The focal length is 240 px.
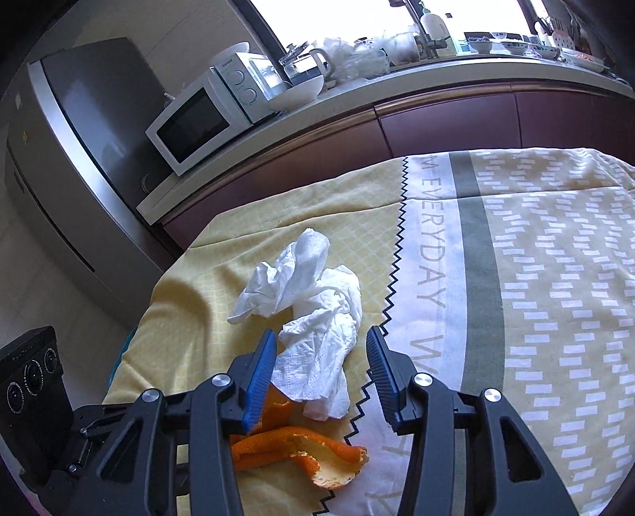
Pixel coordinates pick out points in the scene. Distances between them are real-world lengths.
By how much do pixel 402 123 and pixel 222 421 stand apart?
0.54m

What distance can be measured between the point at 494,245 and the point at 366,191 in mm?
145

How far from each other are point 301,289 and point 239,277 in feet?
0.39

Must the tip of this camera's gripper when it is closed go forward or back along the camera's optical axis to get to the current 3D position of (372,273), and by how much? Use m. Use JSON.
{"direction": "forward", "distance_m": 0.044}

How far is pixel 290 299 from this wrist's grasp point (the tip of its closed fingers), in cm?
3.5

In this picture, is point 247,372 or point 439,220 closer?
point 247,372

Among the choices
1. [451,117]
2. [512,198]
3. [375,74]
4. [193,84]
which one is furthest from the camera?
[375,74]

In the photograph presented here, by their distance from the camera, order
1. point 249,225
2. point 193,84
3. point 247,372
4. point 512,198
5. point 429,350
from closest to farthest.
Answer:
1. point 247,372
2. point 429,350
3. point 512,198
4. point 249,225
5. point 193,84

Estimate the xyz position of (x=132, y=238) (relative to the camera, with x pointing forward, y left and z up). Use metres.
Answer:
(0.621, 0.610, 0.120)

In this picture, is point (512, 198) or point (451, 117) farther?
point (451, 117)

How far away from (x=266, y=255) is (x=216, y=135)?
635 millimetres

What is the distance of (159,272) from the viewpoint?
0.72 m

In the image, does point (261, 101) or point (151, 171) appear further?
point (151, 171)

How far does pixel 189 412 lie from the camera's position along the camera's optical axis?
0.214ft

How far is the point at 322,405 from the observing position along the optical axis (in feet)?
0.36

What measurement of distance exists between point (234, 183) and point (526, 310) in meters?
0.62

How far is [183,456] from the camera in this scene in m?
0.13

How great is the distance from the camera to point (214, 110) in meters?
0.57

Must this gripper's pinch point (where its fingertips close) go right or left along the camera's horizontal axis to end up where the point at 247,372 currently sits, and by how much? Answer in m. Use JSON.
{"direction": "left", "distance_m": 0.029}

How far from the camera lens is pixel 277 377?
0.377 feet

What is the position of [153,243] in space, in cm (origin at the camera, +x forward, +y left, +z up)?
(69.8, 57.2, 11.2)

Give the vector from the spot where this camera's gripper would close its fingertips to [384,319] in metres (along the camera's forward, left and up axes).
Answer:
(0.016, -0.039, 0.009)

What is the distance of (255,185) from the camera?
564 millimetres

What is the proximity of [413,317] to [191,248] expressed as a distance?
1.265ft

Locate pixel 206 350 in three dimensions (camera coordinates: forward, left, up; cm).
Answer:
(19.3, 10.0, -6.6)

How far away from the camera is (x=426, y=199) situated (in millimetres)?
193

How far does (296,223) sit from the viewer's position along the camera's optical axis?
10.58 inches
